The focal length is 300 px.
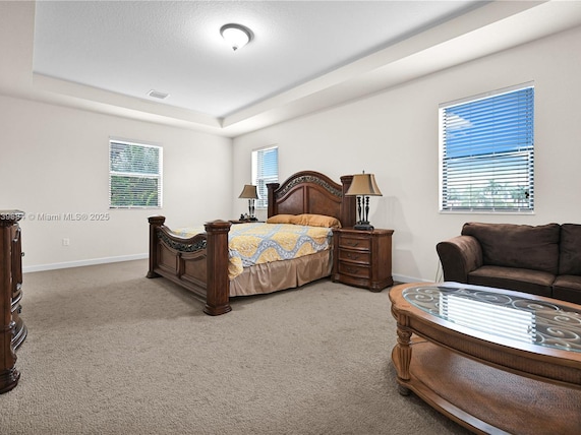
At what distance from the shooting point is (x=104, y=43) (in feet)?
11.4

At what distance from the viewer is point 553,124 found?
2.77 m

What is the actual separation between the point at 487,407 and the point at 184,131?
21.2 feet

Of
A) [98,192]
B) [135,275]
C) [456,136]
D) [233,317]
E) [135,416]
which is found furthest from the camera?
[98,192]

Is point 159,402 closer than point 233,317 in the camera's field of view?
Yes

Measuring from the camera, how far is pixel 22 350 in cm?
219

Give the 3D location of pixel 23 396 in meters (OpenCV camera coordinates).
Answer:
(-1.40, 0.94, 1.66)

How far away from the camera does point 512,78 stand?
9.94 feet

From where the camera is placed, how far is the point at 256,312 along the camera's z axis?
2905mm

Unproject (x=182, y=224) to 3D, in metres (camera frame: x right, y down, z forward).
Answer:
(-2.24, 0.14, 6.45)

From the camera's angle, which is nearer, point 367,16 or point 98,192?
point 367,16

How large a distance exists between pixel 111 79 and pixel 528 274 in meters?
5.50

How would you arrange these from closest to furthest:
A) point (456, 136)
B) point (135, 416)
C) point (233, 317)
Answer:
1. point (135, 416)
2. point (233, 317)
3. point (456, 136)

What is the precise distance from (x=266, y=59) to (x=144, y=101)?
8.52 feet

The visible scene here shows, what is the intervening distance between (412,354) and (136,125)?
5.90m

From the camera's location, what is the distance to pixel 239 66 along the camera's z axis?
13.2ft

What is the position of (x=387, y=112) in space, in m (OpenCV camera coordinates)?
(1.34, -1.45, 4.10)

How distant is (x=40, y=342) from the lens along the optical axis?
7.63 feet

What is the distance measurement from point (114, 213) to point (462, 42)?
579 cm

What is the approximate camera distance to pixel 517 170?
304cm

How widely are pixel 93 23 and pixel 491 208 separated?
4573 millimetres

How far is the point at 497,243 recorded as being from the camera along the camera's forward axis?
2.80 metres

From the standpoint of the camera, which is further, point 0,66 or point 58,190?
point 58,190
